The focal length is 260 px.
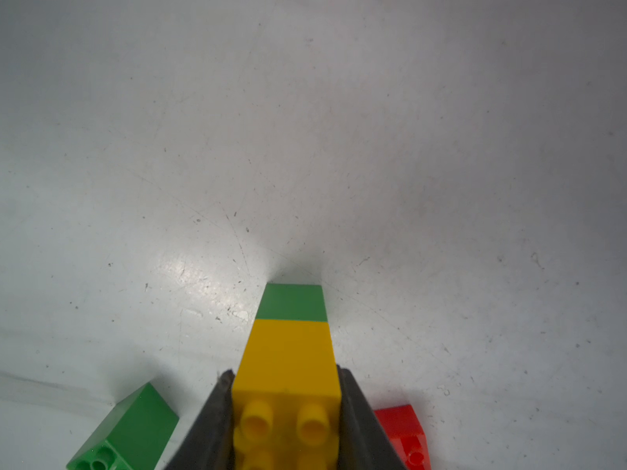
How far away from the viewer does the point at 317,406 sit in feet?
0.242

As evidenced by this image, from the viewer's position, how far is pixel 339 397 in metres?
0.075

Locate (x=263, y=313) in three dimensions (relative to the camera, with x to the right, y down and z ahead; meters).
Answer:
(-0.022, 0.032, 0.112)

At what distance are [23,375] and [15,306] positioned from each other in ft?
0.146

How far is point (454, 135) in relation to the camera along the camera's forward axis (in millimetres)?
132

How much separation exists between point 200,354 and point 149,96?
0.132 m

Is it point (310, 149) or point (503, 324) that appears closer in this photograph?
point (310, 149)

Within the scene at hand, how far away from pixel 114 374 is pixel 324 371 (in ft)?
0.484

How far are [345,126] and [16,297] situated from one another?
0.207 metres

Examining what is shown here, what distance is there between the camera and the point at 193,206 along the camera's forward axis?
0.131 m

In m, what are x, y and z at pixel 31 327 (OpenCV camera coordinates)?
(-0.170, 0.052, 0.141)

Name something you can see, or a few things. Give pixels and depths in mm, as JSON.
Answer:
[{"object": "yellow cube", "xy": [287, 350], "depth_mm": 91}, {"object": "table", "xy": [287, 142], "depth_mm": 128}, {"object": "green base cube", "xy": [292, 303], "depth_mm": 122}]

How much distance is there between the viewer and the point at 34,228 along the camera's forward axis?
0.129 m

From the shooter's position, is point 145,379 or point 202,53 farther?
point 145,379

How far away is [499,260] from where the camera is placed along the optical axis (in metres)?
0.145

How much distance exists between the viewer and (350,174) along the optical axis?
0.133 metres

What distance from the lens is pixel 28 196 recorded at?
0.413 feet
